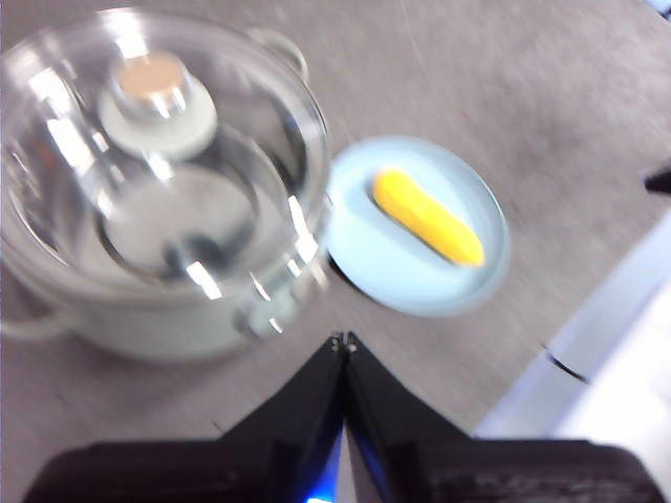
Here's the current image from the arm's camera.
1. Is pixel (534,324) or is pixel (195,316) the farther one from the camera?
Pixel (534,324).
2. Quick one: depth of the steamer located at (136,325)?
312 mm.
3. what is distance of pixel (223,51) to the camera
387 mm.
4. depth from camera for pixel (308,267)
354 mm.
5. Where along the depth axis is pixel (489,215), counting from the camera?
514 mm.
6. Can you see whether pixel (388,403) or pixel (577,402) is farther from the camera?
Pixel (577,402).
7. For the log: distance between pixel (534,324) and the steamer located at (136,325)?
368 mm.
